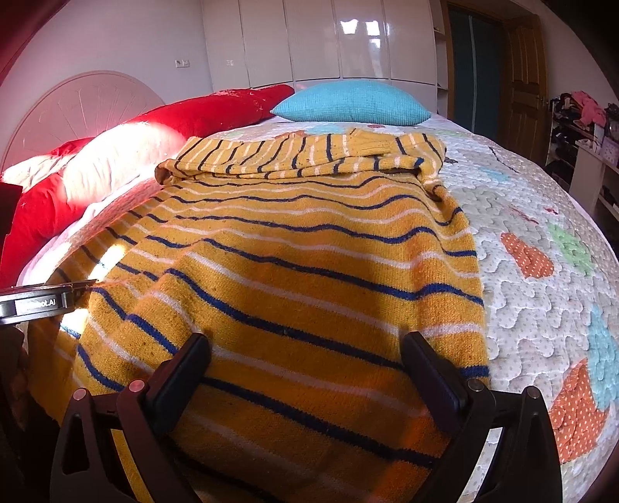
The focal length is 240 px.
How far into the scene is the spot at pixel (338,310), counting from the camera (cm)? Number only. 11.8
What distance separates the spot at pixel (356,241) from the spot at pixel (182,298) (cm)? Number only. 11.3
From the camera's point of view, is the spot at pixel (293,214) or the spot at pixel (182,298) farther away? spot at pixel (293,214)
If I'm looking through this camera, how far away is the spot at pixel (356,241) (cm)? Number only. 15.3
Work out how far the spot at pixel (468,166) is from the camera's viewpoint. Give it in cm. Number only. 28.4
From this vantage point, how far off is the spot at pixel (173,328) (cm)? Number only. 10.7
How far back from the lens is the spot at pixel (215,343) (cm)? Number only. 11.0
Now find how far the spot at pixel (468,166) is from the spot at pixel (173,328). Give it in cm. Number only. 41.1
